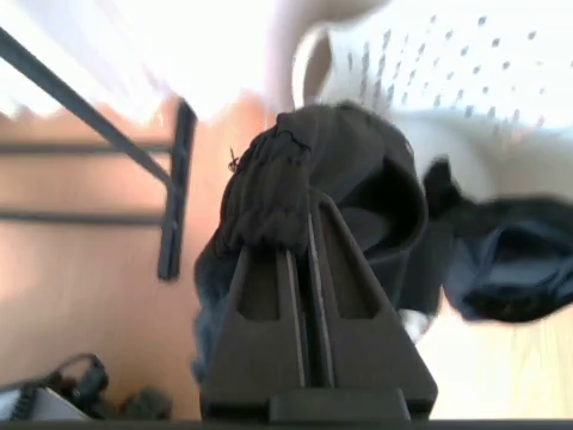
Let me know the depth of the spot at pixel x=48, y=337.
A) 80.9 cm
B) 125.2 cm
A) 80.9 cm
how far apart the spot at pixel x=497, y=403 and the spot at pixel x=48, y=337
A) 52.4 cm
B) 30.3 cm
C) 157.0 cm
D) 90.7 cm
D) 90.7 cm
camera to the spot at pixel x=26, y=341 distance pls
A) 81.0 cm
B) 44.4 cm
A) 81.0 cm
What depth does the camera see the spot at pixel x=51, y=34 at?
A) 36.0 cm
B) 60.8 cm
B) 60.8 cm
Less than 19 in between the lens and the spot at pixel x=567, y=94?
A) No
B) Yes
A) No
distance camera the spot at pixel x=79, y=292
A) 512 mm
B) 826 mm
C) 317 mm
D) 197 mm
B) 826 mm
